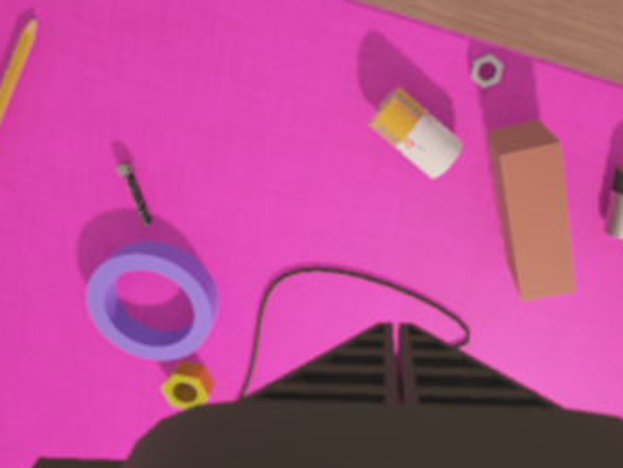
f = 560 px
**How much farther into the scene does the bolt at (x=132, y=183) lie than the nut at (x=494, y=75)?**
About 7.2 centimetres

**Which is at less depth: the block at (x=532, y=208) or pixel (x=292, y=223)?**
The block at (x=532, y=208)

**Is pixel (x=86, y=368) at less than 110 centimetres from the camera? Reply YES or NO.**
YES

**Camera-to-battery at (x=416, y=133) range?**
About 37.7 centimetres

